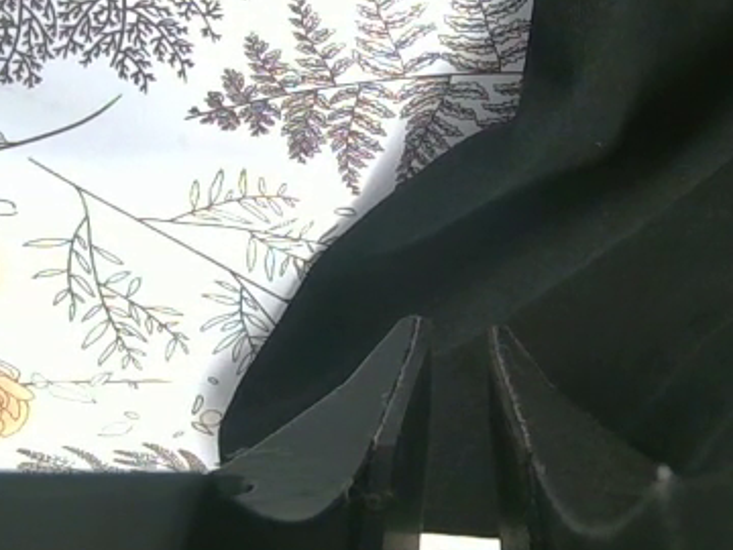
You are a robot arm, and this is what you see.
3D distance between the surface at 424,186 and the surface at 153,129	2 inches
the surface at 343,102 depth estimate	7 inches
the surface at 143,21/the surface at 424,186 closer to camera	the surface at 143,21
